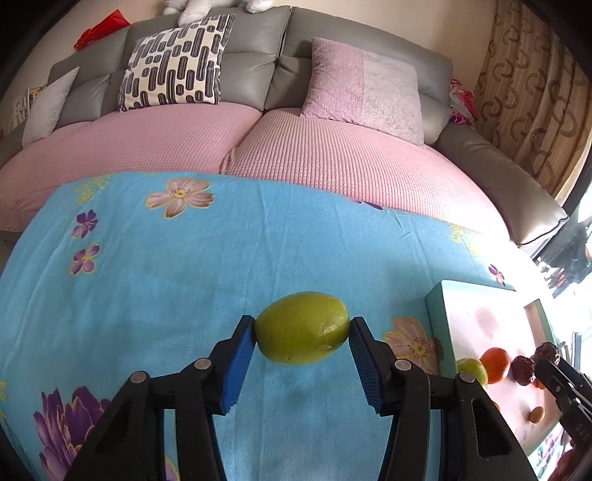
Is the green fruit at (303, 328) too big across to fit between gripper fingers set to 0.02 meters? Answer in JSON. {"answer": true}
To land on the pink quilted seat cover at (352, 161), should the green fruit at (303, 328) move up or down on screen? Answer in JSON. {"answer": "up"}
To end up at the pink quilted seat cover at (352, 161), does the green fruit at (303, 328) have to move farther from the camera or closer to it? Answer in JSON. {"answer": "farther"}
